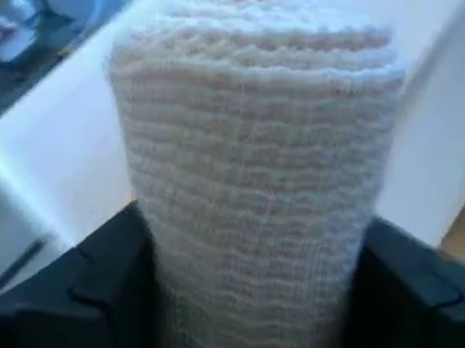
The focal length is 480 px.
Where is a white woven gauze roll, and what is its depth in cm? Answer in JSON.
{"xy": [258, 82], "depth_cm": 6.4}
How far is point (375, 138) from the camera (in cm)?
6.9
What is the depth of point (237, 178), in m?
0.069
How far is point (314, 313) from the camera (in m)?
0.074
